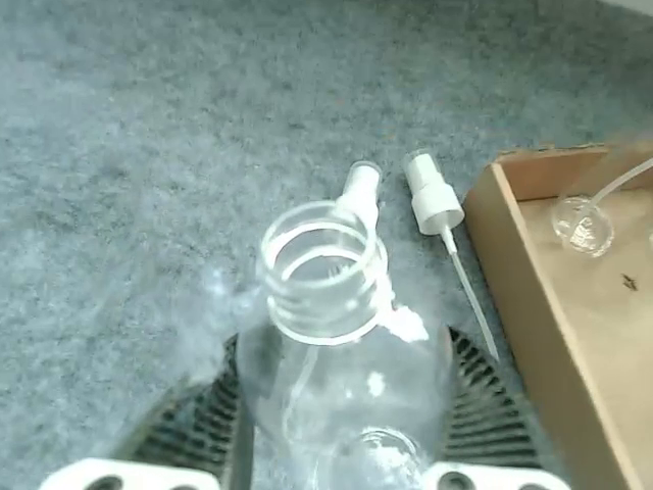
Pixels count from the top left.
which of the spot at (89,44) and the spot at (64,333) does the camera see from farther away
Format: JSON
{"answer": "spot at (89,44)"}
Say the depth of the spot at (545,81). Answer in millimetres. Format: JSON
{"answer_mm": 304}
For this image, determine the depth of the spot at (181,227). Answer in millimetres. Format: JSON
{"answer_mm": 219}
